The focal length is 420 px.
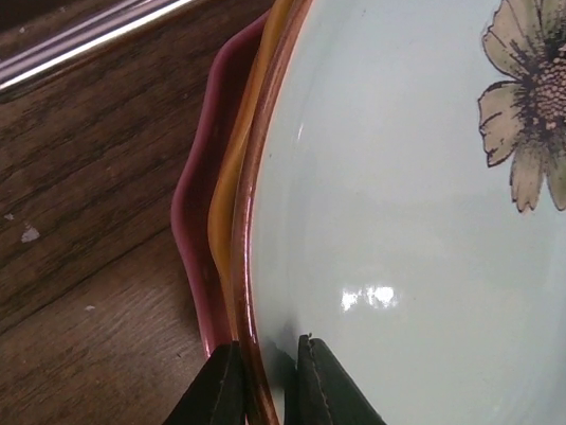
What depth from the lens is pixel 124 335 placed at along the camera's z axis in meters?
0.140

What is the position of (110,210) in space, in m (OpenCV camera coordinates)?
(-0.058, -0.001, 0.137)

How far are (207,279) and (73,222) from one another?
0.049m

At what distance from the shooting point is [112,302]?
0.138 m

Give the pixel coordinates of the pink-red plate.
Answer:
(203, 232)

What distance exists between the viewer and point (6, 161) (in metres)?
0.124

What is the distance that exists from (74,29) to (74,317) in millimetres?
94

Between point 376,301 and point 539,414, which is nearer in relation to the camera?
point 376,301

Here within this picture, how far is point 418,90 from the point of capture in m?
0.132

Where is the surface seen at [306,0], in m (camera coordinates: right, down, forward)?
(0.005, -0.046, 0.090)

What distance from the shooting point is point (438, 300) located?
0.145 meters

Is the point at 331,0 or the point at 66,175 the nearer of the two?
the point at 331,0

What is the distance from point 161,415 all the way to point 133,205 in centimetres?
7.6

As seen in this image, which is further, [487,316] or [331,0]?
[487,316]

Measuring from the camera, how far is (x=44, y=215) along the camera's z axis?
0.129m

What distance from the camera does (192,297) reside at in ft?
0.491

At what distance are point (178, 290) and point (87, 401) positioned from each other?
47 mm

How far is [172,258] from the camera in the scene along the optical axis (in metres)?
0.146
